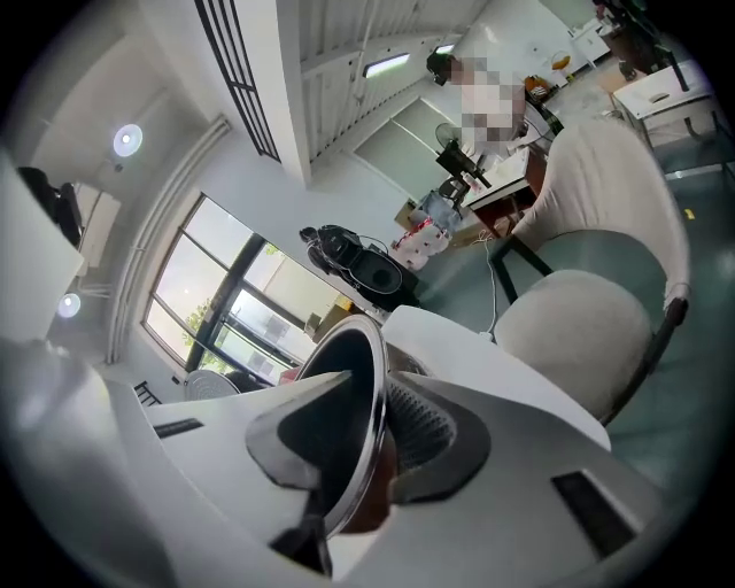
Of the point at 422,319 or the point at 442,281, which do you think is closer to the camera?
the point at 422,319

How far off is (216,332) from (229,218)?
2284 millimetres

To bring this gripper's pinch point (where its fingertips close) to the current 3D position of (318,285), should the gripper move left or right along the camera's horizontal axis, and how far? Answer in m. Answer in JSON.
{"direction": "left", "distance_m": 0.918}

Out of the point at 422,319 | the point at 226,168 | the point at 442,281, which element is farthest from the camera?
the point at 226,168

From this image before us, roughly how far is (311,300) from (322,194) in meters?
1.96

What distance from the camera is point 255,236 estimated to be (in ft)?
9.37

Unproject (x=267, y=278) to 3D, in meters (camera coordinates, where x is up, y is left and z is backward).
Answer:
(0.173, 1.906, -3.013)

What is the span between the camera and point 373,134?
3.06 metres

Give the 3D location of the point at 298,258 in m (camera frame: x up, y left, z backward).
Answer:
(0.495, 1.204, -2.854)

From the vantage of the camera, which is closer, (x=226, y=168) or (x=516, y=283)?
(x=516, y=283)

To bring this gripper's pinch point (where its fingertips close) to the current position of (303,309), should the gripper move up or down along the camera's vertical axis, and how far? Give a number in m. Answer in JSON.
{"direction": "down", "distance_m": 0.362}

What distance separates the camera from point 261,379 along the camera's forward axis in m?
3.00

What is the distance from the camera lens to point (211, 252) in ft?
8.93

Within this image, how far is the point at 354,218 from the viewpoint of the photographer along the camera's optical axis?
9.841 ft

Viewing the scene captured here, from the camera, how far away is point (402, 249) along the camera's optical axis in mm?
2452

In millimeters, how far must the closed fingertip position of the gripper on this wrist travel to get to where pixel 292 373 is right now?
2379

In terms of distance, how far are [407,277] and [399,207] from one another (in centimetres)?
165.8

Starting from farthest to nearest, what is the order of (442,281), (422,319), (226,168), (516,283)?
(226,168) → (442,281) → (516,283) → (422,319)

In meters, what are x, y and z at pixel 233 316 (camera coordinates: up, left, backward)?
(-0.564, 2.622, -2.879)

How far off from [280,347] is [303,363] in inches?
21.80

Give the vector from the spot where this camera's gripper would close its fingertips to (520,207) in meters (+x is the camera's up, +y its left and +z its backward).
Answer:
(0.722, -1.280, -0.981)

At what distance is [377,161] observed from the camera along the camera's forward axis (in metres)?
3.08

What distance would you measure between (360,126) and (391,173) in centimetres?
128.4

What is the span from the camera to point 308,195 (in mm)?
2807

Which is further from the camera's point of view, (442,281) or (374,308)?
(374,308)

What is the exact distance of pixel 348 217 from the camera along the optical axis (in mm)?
2978

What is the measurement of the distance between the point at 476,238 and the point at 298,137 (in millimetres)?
2418
